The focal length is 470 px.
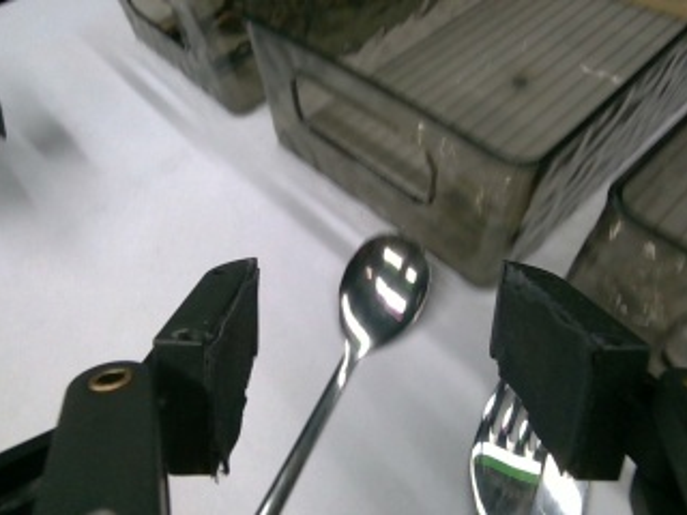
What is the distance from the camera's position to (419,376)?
18.4 centimetres

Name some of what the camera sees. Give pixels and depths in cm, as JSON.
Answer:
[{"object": "steel fork", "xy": [520, 473], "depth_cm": 15.9}, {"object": "shiny steel spoon", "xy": [381, 284], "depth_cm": 18.8}]

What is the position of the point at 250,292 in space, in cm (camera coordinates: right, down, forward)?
(-1.8, 0.7, 9.1)

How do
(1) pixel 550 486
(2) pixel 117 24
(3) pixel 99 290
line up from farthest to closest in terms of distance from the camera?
(2) pixel 117 24 → (3) pixel 99 290 → (1) pixel 550 486

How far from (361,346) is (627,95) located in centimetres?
13.2

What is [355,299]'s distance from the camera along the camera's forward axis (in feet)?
0.627

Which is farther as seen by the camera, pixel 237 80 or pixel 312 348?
pixel 237 80

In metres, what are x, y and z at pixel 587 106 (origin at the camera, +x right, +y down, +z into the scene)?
(0.135, -0.084, 0.261)

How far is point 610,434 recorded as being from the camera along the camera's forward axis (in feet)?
0.237

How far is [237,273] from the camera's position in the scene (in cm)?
9.2

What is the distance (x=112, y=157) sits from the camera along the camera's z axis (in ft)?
0.910

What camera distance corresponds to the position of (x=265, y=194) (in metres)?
0.247

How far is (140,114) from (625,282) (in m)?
0.285

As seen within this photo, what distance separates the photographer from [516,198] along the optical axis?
0.154m

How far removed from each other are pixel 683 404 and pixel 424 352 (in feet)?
0.425

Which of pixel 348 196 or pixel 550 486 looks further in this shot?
pixel 348 196

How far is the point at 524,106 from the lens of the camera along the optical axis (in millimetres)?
266

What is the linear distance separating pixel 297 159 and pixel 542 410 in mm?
202
